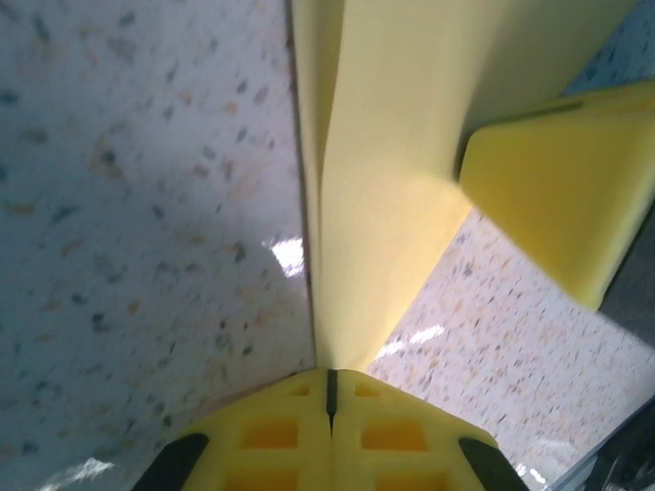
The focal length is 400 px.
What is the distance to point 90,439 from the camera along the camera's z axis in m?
0.067

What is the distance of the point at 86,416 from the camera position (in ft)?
0.215

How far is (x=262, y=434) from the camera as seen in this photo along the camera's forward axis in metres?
0.072

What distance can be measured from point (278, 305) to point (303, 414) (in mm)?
21

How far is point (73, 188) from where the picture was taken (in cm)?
5.3

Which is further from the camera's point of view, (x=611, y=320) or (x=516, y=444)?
(x=516, y=444)

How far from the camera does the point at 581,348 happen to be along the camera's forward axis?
0.612 feet

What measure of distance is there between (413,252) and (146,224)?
0.060 metres

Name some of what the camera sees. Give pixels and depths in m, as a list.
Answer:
- sheet (389, 153): 0.080 m

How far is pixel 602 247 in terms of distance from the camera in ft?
0.218

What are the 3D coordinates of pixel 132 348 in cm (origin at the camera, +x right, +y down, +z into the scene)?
(-3.2, 1.7, 6.6)

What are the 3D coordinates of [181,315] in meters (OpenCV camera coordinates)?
(-0.025, 0.012, 0.068)

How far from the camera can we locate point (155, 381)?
0.070 metres

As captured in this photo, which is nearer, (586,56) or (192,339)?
(192,339)

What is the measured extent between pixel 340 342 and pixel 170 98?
0.061 m

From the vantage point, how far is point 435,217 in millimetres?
95

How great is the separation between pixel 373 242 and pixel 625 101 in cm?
5.5
